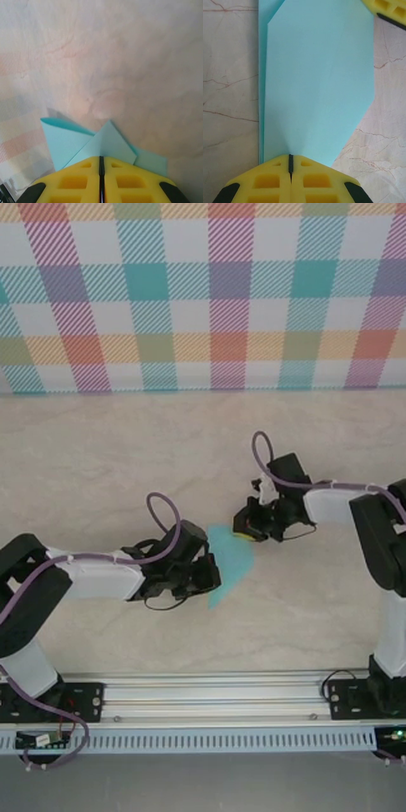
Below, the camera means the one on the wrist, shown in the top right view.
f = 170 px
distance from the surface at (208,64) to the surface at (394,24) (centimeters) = 12.2
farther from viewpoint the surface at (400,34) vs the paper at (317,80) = surface at (400,34)
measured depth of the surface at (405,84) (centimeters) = 17.7
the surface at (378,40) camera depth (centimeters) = 13.2
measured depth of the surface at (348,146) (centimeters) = 13.1
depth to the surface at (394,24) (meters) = 0.120
